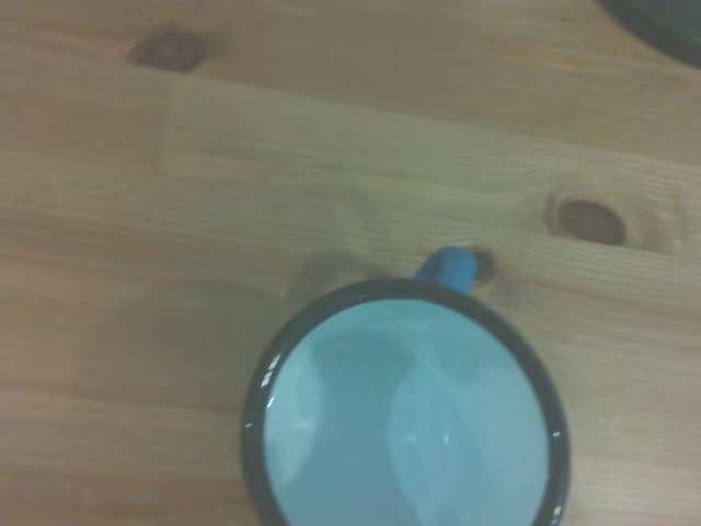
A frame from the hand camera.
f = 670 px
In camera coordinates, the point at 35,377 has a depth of 24.7 cm.
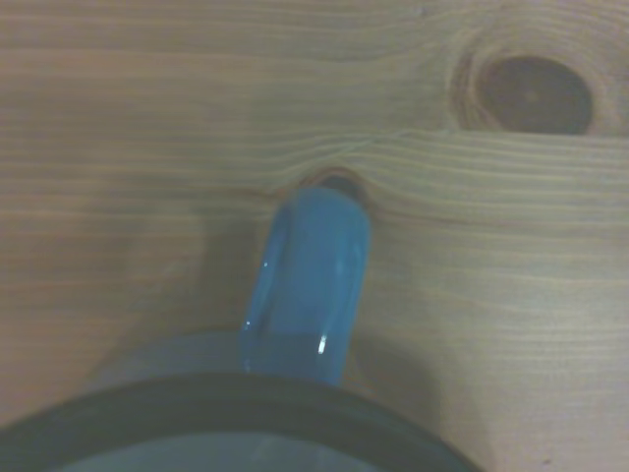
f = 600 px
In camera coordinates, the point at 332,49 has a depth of 14.8 cm.
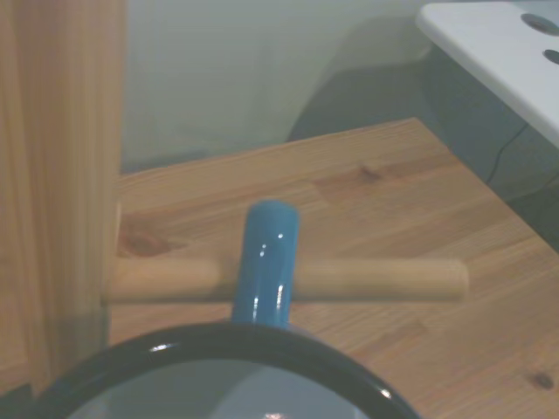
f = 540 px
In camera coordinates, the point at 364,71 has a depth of 97.5 cm.
